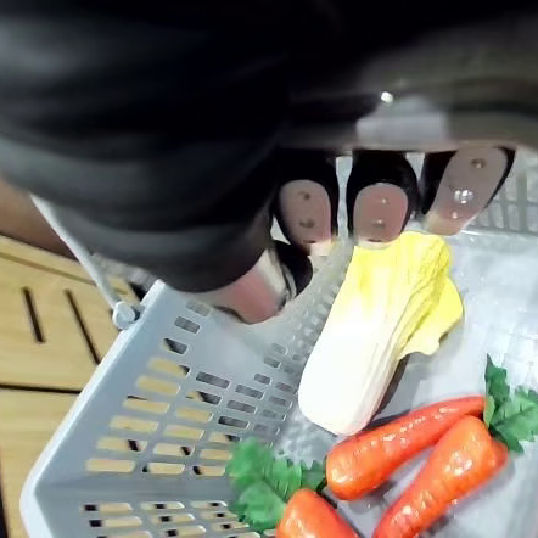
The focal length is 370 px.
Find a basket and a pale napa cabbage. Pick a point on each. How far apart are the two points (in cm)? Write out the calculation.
Basket: at (191, 382), depth: about 26.6 cm
Pale napa cabbage: at (397, 303), depth: about 28.9 cm
Difference in the image plane: about 16.4 cm
Depth difference = 28.9 - 26.6 = 2.3 cm
Straight-line distance = sqrt(difference in the image plane^2 + depth difference^2) = sqrt(16.4^2 + 2.3^2) = 16.6 cm
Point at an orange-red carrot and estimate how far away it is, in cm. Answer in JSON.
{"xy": [364, 459], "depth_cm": 27.3}
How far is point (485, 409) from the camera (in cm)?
25.4
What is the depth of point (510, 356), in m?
0.274
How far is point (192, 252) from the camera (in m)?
0.068
